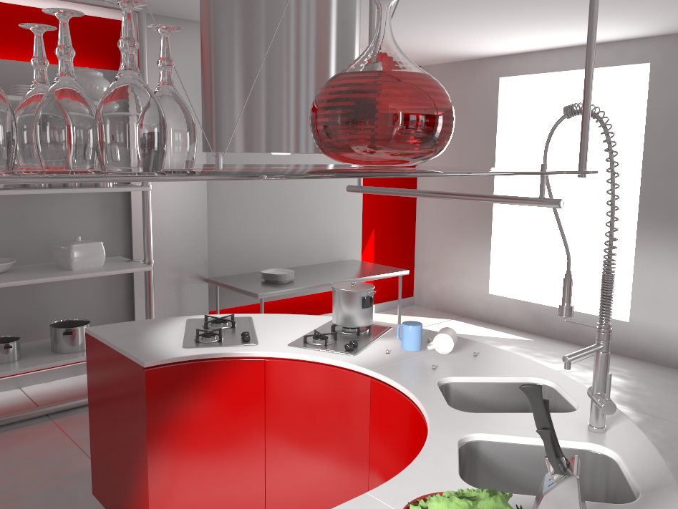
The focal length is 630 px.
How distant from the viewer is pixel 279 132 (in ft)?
7.61

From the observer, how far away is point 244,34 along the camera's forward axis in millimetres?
2282

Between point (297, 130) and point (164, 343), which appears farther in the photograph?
point (164, 343)

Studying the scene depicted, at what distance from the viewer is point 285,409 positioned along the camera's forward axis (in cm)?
251

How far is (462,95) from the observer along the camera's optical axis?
6374 mm

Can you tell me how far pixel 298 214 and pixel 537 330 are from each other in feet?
8.21

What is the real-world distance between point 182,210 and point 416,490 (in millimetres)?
3622

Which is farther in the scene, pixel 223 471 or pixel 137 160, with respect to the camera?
pixel 223 471

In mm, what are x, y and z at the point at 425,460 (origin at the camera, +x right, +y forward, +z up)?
(220, 1621, -524)

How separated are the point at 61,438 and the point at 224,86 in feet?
8.05

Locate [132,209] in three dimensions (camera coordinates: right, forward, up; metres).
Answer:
(-1.46, 4.46, 0.32)

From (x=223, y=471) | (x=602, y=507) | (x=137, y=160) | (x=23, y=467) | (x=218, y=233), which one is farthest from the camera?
(x=218, y=233)

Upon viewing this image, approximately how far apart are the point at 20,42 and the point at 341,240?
3.02 meters

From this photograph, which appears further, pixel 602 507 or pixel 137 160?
pixel 602 507

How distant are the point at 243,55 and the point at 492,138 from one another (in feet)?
14.1

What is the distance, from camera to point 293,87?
7.56 feet

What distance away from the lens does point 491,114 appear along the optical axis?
6.14m

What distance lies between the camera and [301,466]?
253cm

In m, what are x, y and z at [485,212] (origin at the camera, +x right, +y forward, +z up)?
(1.45, 6.30, 0.41)

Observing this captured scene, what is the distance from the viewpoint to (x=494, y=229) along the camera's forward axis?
628 cm

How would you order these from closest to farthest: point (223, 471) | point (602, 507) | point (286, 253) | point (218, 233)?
point (602, 507) < point (223, 471) < point (218, 233) < point (286, 253)

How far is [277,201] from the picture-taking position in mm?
5366

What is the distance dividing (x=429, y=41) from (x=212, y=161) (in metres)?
2.06
